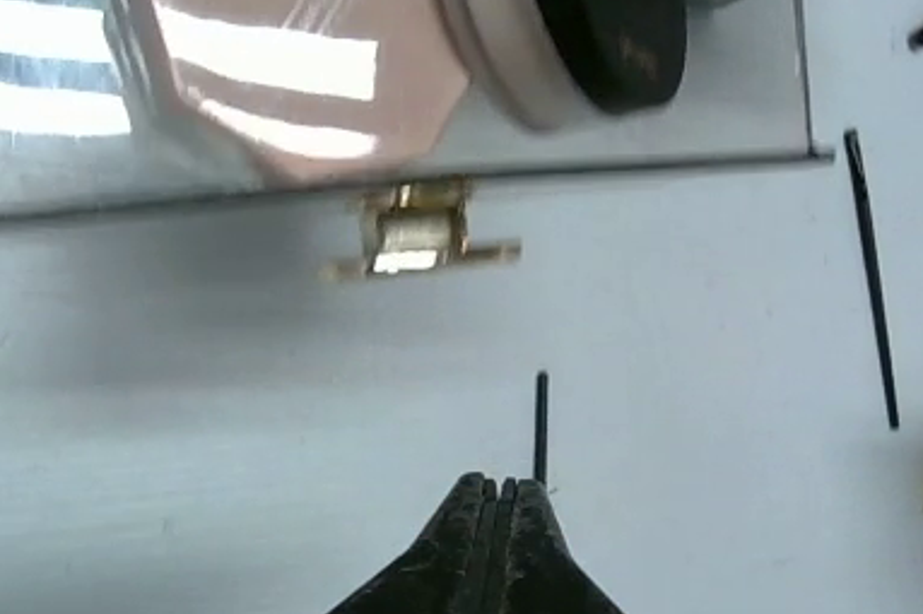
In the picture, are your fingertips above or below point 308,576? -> above
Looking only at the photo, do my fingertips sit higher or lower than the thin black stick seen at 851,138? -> lower
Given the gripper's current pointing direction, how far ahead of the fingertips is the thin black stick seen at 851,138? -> 339 mm
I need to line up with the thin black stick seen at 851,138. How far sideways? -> right by 169 mm
